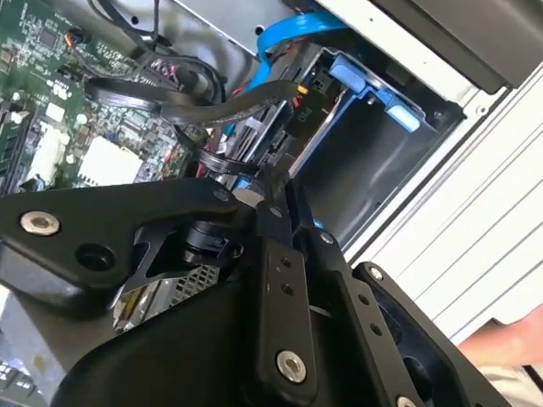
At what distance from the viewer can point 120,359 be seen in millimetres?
60

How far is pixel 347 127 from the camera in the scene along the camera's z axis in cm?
28.1

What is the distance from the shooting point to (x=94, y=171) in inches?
12.81

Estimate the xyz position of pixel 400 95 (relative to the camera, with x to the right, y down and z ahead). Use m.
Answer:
(0.059, -0.049, 0.166)

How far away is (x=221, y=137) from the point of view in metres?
0.267

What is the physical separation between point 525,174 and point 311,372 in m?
0.361

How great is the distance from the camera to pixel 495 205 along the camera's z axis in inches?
13.94

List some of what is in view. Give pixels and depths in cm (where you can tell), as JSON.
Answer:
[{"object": "light blue flat wire", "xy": [295, 27]}, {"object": "black disk wire", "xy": [190, 101]}, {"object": "blue carrier", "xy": [369, 82]}, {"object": "black plug", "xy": [302, 115], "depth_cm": 17.2}]

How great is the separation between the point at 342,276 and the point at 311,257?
0.054 ft

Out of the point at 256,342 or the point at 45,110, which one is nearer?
the point at 256,342

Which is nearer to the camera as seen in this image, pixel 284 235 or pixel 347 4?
pixel 284 235

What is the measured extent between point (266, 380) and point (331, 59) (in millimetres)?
143

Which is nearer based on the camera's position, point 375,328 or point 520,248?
point 375,328

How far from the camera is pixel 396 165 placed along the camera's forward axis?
197 millimetres

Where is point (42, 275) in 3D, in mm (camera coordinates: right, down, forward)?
(-41, 13, 64)

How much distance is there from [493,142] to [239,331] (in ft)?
1.093

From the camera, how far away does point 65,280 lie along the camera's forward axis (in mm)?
64

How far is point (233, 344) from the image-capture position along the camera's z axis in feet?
0.242
